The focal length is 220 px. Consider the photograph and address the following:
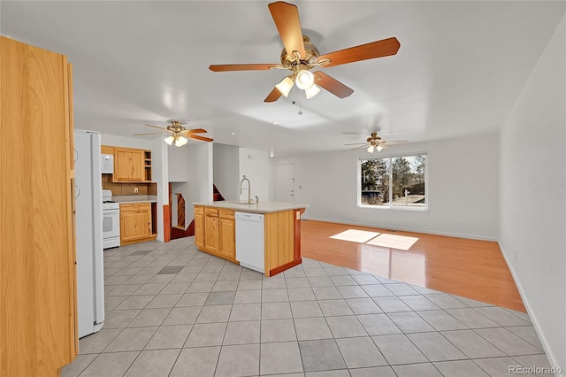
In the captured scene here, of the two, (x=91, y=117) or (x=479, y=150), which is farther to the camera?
(x=479, y=150)

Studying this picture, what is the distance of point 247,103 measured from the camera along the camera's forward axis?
2.99 meters

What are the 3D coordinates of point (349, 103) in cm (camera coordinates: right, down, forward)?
(90, -115, 296)

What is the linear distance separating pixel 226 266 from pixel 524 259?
3772 mm

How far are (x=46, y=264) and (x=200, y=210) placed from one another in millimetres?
2889

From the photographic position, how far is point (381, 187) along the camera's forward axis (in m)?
6.64

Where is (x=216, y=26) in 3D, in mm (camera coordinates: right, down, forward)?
(-461, -1115, 1522)

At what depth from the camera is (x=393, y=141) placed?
18.1ft

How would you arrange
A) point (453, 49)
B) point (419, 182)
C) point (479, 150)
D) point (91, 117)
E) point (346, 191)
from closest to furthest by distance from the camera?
point (453, 49), point (91, 117), point (479, 150), point (419, 182), point (346, 191)

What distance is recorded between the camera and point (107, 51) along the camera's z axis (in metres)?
1.80

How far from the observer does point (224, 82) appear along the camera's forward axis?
235cm

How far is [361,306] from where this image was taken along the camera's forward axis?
2387 mm

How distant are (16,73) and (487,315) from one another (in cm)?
420

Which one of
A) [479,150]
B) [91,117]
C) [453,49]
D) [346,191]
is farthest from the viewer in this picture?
[346,191]

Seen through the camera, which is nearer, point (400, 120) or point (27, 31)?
point (27, 31)

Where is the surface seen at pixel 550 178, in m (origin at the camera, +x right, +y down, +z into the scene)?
(2.06, -0.08, 1.70)

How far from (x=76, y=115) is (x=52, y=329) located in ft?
10.7

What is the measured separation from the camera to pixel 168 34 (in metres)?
1.60

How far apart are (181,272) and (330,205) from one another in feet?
17.5

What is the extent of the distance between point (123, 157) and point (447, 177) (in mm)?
7663

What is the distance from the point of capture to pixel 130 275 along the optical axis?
3.19 metres

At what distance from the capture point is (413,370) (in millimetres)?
1559

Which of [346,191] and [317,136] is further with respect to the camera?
[346,191]
